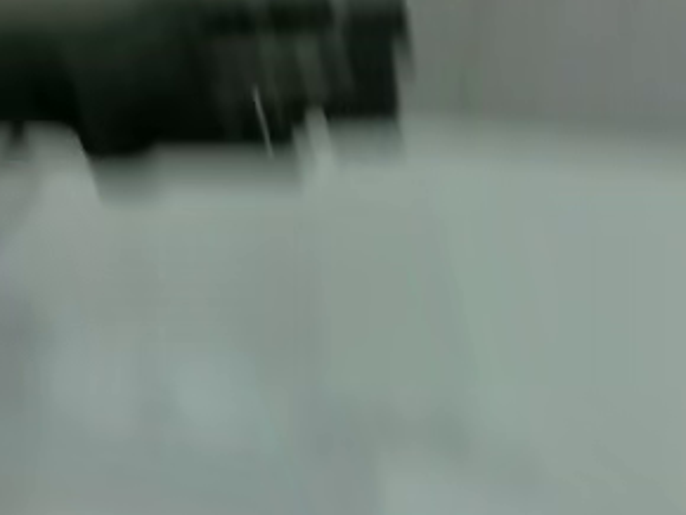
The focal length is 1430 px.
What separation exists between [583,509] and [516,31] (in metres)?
0.427

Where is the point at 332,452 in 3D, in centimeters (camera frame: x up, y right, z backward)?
(-8.2, -0.5, -59.7)

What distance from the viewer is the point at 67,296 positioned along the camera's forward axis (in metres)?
0.668

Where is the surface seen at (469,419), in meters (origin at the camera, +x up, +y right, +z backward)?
(-0.071, 0.055, -0.624)

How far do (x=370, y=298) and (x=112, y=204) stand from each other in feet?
0.471

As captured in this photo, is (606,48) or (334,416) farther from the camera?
(606,48)

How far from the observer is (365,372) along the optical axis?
64.5cm

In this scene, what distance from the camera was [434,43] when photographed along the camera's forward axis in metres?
0.945

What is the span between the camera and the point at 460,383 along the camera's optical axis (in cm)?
64.3

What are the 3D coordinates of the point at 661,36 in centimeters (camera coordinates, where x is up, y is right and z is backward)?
(13.8, 19.9, -89.8)

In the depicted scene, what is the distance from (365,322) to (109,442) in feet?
0.471

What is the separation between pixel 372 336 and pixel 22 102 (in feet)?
0.844

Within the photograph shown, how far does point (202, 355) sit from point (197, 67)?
220 mm

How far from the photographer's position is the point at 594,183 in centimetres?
80.7

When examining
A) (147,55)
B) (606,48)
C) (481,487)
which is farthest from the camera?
(606,48)

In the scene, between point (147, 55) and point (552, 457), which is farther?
point (552, 457)

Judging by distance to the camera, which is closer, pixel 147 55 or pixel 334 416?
pixel 147 55

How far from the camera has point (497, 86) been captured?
950mm

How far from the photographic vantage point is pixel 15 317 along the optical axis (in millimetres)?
652

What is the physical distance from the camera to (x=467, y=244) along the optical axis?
74.1cm

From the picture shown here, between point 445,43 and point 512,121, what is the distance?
69 mm

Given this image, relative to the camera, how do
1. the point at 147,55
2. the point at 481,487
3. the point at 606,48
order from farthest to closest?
the point at 606,48 > the point at 481,487 > the point at 147,55

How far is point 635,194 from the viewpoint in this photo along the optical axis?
2.632 feet
